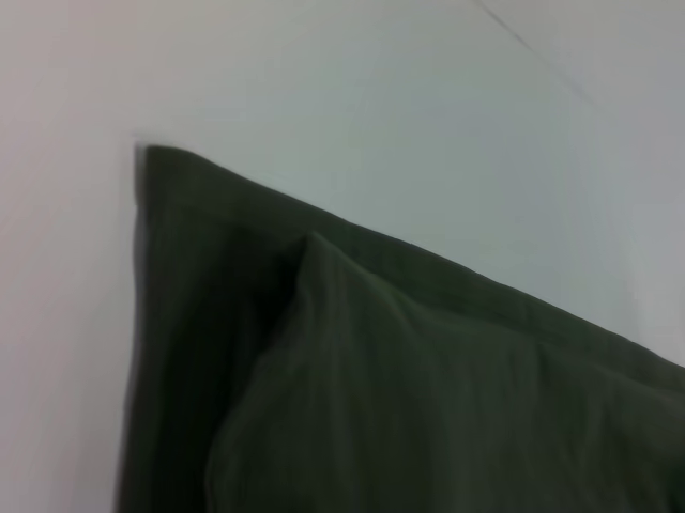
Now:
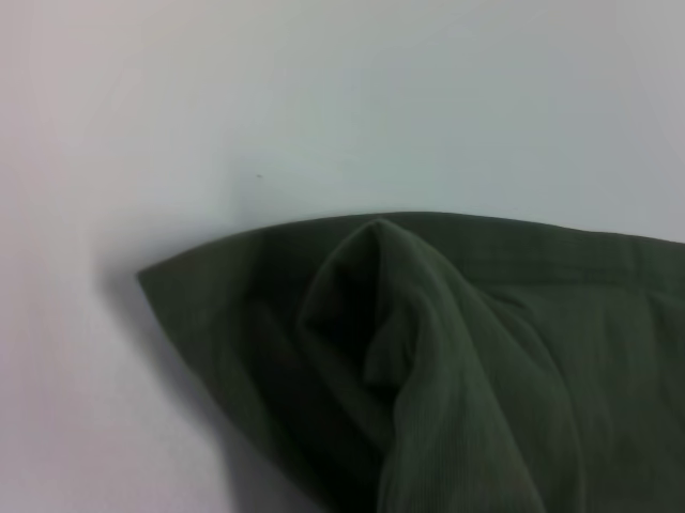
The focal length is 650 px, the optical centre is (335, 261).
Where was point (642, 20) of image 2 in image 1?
[565, 126]
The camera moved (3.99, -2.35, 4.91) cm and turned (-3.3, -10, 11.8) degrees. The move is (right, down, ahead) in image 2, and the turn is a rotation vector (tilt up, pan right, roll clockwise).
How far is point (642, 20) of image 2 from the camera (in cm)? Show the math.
Same point in image 1: (565, 126)
Lens distortion: small
Corrected for the turn = (565, 126) rotated by (3.3, 10, -11.8) degrees = (666, 13)
Disparity in x = 666 - 642 = 24 px
Pixels from centre = 666 - 335 = 331 px
Depth = (focal length · move right - pixels from centre · move ahead) / disparity = (650 · 3.99 - 331 · 4.91) / 24 = (2593.5 - 1625.21) / 24 = 968.29 / 24 = 40.3 cm
